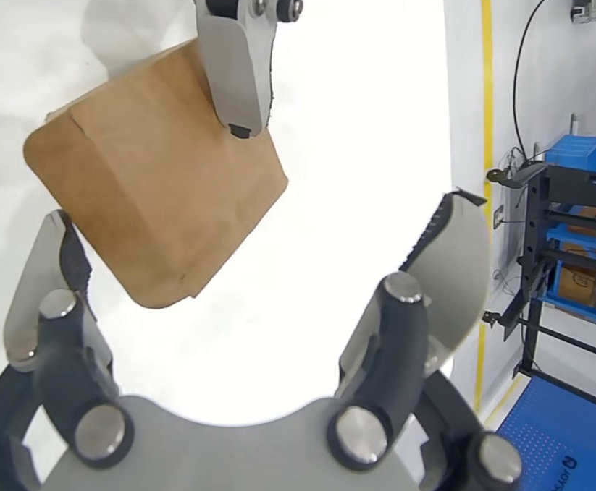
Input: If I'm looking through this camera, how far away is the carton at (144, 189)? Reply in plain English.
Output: Somewhere near 111 mm.
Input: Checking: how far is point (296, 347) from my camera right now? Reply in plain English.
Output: I'd say 359 mm.
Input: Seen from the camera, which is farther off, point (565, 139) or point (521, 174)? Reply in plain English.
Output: Point (565, 139) is the more distant one.
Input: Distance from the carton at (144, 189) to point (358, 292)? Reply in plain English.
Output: Straight line: 313 mm.
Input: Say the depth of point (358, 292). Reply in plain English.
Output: 394 mm.
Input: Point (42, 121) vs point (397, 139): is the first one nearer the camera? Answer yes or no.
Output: yes
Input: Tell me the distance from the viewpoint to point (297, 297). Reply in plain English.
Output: Roughly 337 mm.
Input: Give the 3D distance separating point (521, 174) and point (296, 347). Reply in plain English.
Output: Estimated: 2069 mm.
